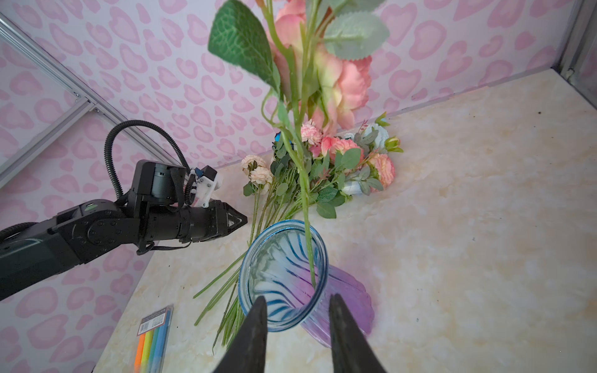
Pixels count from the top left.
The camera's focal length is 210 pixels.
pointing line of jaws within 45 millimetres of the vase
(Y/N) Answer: N
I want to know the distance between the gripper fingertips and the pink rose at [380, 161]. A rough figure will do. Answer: 373 millimetres away.
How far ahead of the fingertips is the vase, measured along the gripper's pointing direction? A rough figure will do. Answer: 111 millimetres along the approach axis.
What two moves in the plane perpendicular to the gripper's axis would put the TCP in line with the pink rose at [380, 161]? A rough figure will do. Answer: Shift 170 millimetres right and 55 millimetres down.
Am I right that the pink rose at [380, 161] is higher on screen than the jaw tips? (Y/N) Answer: Y.
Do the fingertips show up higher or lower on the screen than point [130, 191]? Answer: The fingertips are lower in the photo.
